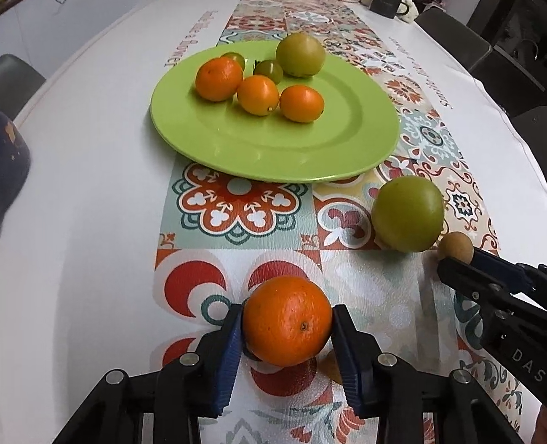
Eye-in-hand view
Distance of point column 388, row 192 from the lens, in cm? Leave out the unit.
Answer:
13.8
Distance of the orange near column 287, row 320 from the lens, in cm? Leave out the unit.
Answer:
9.5
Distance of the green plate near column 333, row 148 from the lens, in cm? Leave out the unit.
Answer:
18.2
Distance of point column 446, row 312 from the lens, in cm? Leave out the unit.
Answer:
14.2
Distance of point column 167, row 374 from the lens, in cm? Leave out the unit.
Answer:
6.5
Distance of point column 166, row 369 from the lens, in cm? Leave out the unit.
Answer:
6.8
